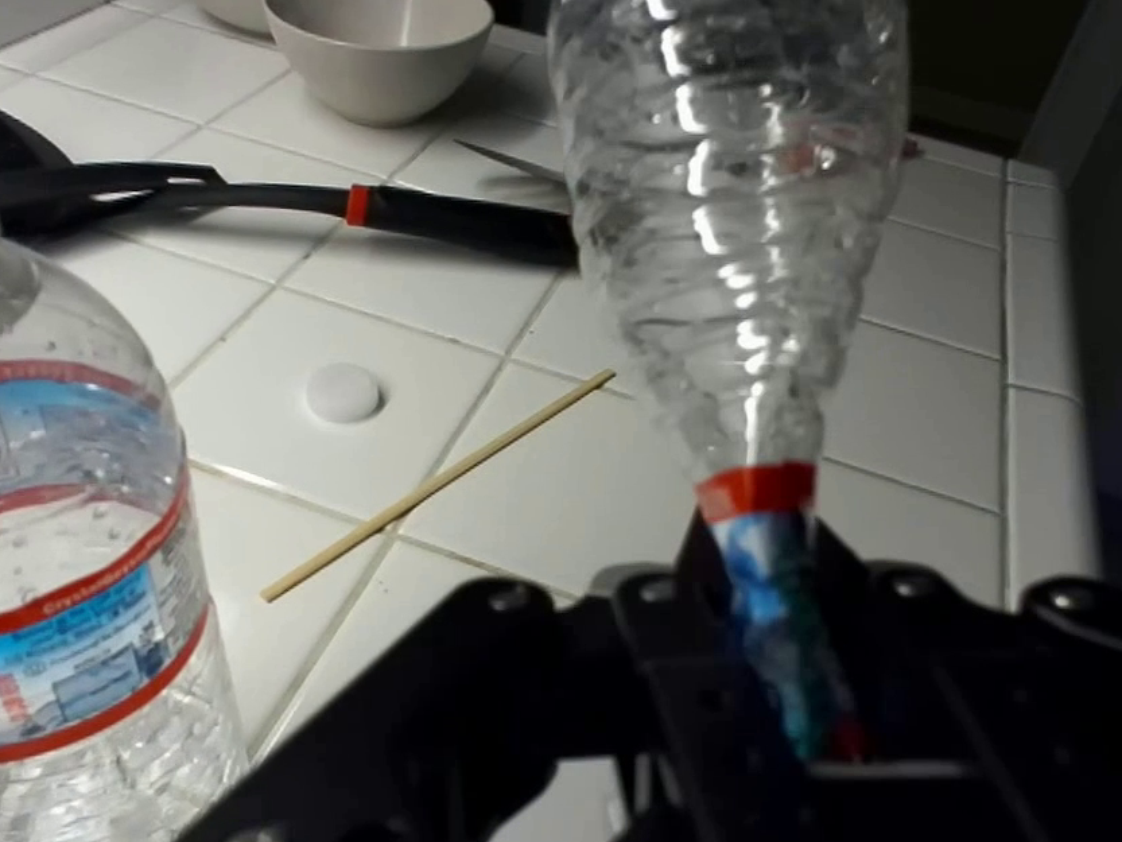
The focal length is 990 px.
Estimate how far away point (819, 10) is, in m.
0.139
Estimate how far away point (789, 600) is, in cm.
13.0
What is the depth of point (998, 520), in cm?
40.2
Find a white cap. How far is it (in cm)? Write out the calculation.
Location: (344, 394)
Edges: (305, 393), (384, 393)
Size in pixels = 384 − 305 = 79 px
Physical size ≈ 3.3 cm
Depth = focal length × physical size / size in pixels = 990 × 3.3 / 79 = 41.4 cm
